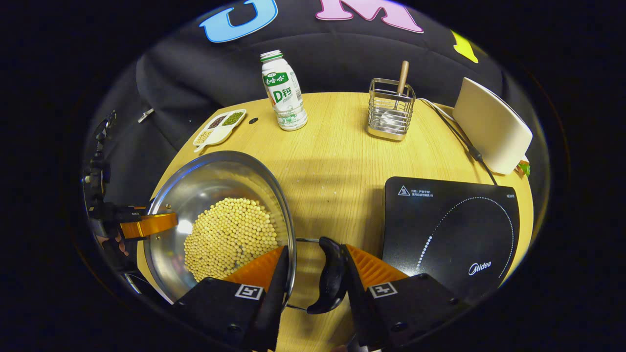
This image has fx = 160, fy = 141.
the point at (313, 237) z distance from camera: 190 mm
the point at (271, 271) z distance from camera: 90 mm
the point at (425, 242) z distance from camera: 116 mm
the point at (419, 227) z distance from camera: 127 mm
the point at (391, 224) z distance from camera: 138 mm
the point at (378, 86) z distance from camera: 455 mm
